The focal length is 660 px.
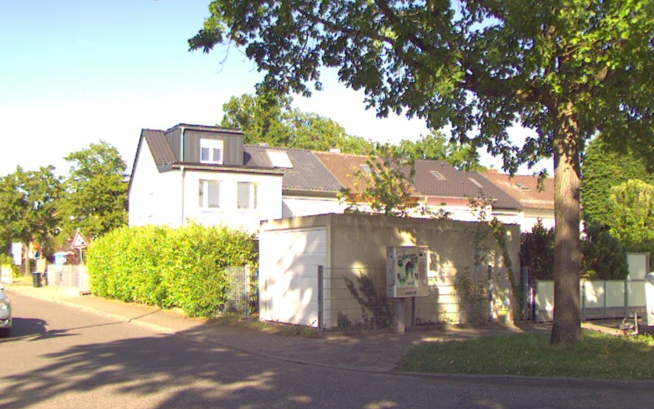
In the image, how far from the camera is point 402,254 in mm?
13788

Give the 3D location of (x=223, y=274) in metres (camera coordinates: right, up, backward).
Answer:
(-2.70, -1.75, -16.90)

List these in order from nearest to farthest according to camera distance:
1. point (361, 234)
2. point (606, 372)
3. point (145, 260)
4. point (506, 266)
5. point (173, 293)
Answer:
point (606, 372)
point (361, 234)
point (506, 266)
point (173, 293)
point (145, 260)

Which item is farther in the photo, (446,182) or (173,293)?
(446,182)

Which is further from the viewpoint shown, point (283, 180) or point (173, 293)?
point (283, 180)

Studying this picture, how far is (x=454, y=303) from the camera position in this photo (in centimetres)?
1592

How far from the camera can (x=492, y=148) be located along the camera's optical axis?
1380 centimetres

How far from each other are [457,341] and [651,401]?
154 inches

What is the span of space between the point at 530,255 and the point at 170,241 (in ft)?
32.5

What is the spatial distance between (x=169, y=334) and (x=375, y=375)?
5773 mm

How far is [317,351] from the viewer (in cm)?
1081

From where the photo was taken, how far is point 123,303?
2089cm

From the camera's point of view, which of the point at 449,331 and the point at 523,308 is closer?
the point at 449,331

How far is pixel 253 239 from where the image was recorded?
17222 millimetres

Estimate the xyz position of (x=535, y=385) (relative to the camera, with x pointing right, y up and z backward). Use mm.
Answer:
(2662, -2232, -8576)

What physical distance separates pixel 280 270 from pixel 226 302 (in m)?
3.03

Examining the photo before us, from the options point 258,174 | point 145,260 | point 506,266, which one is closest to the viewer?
point 506,266

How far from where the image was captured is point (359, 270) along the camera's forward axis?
14284mm

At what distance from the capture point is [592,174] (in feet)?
108

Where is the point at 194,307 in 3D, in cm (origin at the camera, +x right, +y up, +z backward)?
(-367, -274, -1775)

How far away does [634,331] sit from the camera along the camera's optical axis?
43.3 ft

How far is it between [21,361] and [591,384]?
25.7 ft

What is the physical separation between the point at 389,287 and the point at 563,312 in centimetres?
350
